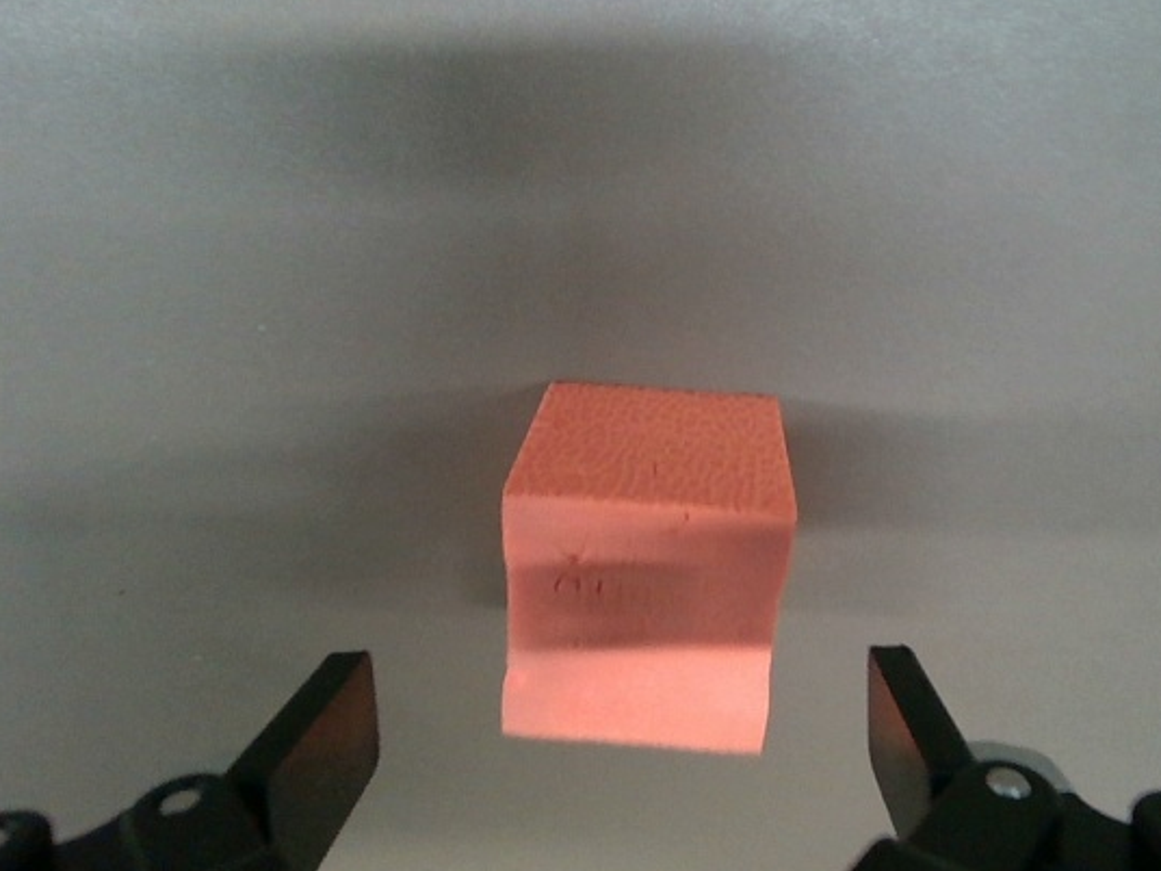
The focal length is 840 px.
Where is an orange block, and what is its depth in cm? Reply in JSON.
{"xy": [646, 510], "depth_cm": 16.7}
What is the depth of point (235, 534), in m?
0.24
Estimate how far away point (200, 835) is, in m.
0.10
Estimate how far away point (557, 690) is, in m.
0.18
